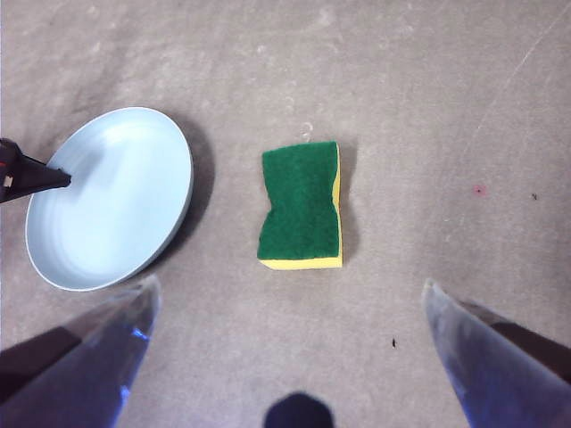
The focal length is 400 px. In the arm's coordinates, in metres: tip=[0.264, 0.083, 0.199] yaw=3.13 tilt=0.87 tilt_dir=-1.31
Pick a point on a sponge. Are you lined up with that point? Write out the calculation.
Sponge: at (302, 204)
Spot straight below the gripper: (367, 356)
Gap right in the picture ≈ -0.038 m
Gap up in the picture ≈ 0.111 m
Picture right, in the arm's axes = (cos(yaw), sin(yaw)) = (cos(3.13), sin(3.13)) = (-1.000, 0.012)
Picture up, in the arm's axes = (-sin(yaw), cos(yaw)) = (-0.012, -1.000)
Move = gap right * picture right + gap up * picture up = -0.038 * (-1.000, 0.012) + 0.111 * (-0.012, -1.000) = (0.037, -0.111) m
Goal = tip + move = (0.264, 0.083) + (0.037, -0.111) = (0.301, -0.028) m
Length of the move = sqrt(0.037^2 + (-0.111)^2) = 0.117 m
Lined up (within 0.02 m)? 0.117 >= 0.02, so no
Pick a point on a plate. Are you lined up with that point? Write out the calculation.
Plate: at (107, 201)
Spot straight below the gripper: (367, 356)
Gap right in the picture ≈ -0.262 m
Gap up in the picture ≈ 0.163 m
Picture right, in the arm's axes = (cos(yaw), sin(yaw)) = (cos(3.13), sin(3.13)) = (-1.000, 0.012)
Picture up, in the arm's axes = (-sin(yaw), cos(yaw)) = (-0.012, -1.000)
Move = gap right * picture right + gap up * picture up = -0.262 * (-1.000, 0.012) + 0.163 * (-0.012, -1.000) = (0.260, -0.166) m
Goal = tip + move = (0.264, 0.083) + (0.260, -0.166) = (0.524, -0.083) m
Length of the move = sqrt(0.260^2 + (-0.166)^2) = 0.308 m
Lined up (within 0.02 m)? 0.308 >= 0.02, so no
